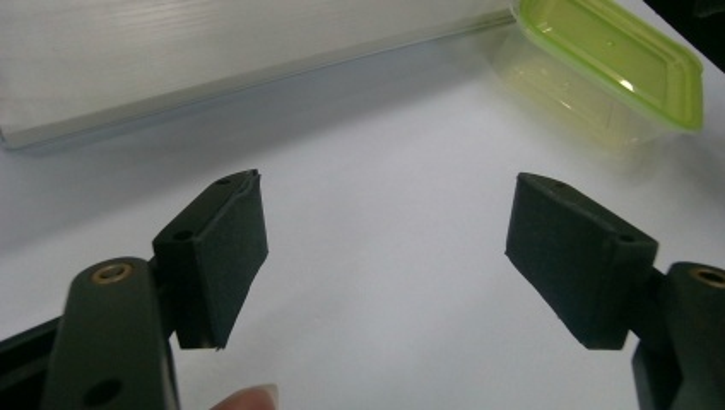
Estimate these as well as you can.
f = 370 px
camera distance: the green container at (618, 58) less than pixel (681, 171)? Write 1 for yes and 0 for no.
Answer: 1
Identify the one closer to the camera: pixel (153, 299) or pixel (141, 187).
Answer: Pixel (153, 299).
What distance separates pixel (50, 195) from the camera?
Answer: 16.0 cm.
Is the gap between the camera and pixel (151, 217) smaller than 9.8 cm? Write 1 for yes and 0 for no.
Answer: 0
